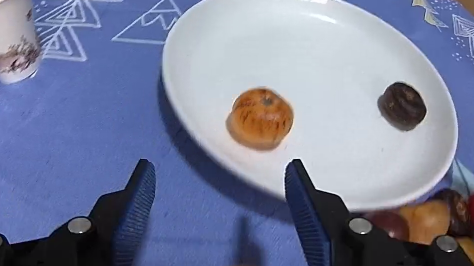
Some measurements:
> Say someone nudges the dark brown fruit near (402, 106) straight away from the middle of the picture. Would it slide left or right?
right
> A curtain is lowered over the photo from its top edge. Which of the orange fruit near (259, 117) or the paper cup gets covered first?
the paper cup
> Counting sideways only, which of the dark brown fruit near (402, 106) or the paper cup sits farther from the left side of the frame?
the dark brown fruit
> When the orange fruit near (259, 117) is pulled away from the paper cup, which side of the orange fruit near (259, 117) goes first, right or left?
right
> If the robot collected items in top-down order as shown in the photo, which of the orange fruit near (259, 117) or the paper cup would be collected earlier?
the paper cup
